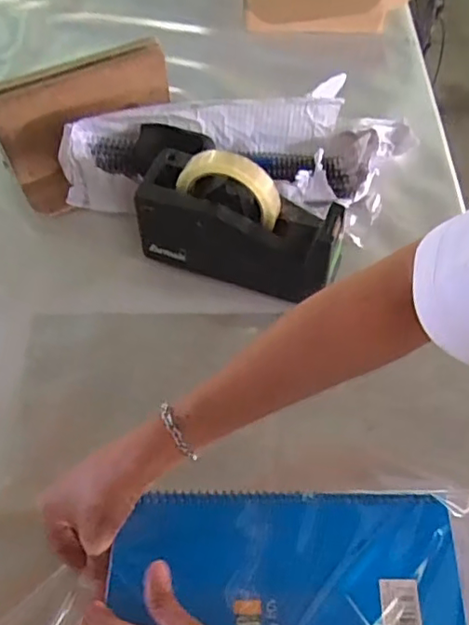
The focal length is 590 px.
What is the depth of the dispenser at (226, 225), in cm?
59.0
